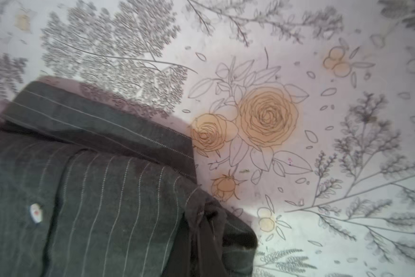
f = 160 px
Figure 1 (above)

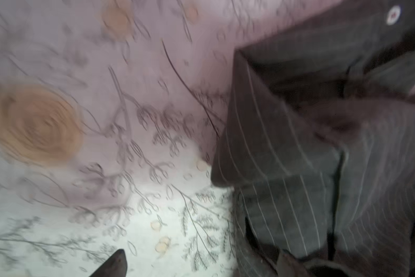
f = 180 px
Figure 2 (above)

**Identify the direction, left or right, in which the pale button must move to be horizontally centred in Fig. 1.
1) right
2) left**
1

